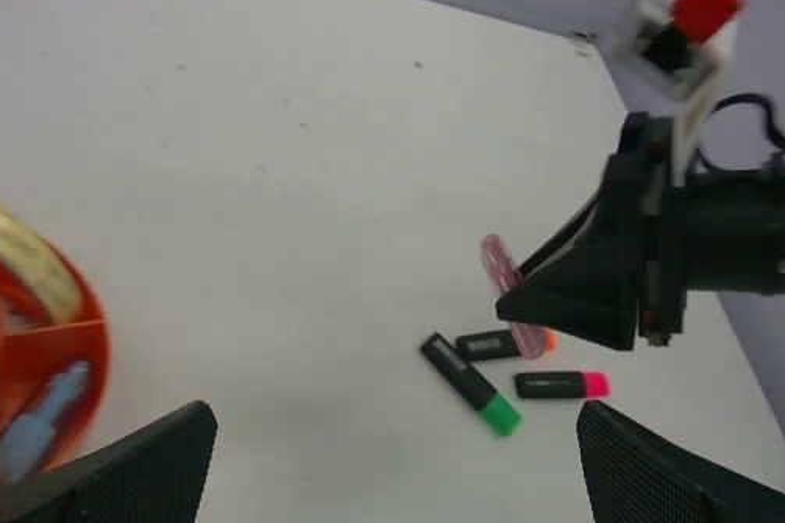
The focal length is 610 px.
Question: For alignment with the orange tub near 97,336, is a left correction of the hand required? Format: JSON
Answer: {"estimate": true}

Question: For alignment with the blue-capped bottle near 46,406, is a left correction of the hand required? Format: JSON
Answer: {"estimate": true}

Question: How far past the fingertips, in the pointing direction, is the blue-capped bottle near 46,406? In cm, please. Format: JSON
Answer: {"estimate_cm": 9.4}

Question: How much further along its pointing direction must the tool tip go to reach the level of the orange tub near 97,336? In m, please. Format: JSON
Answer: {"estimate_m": 0.118}

